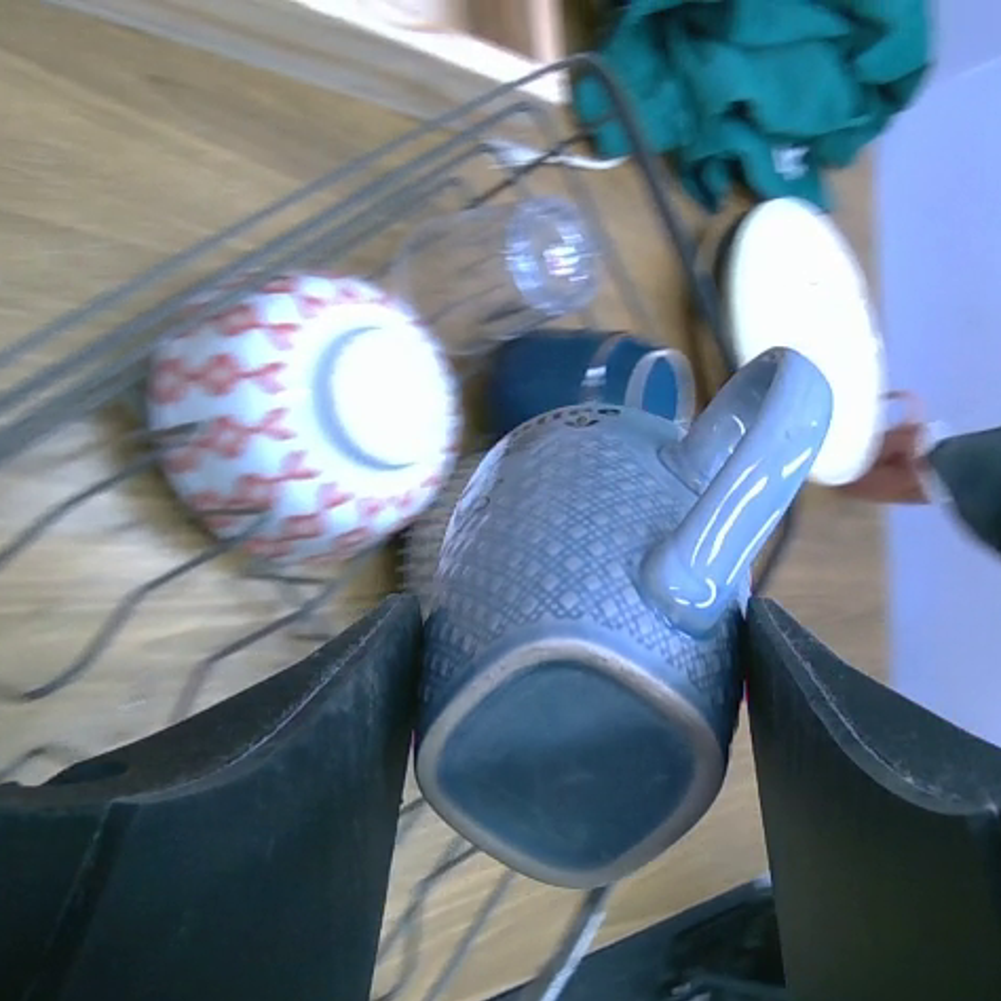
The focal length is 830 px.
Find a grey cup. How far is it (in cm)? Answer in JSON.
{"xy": [607, 533], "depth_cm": 13.6}
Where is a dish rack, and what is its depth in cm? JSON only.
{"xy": [87, 548], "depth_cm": 28.8}
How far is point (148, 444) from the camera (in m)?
0.305
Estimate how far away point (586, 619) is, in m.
0.122
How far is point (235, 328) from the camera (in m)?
0.277
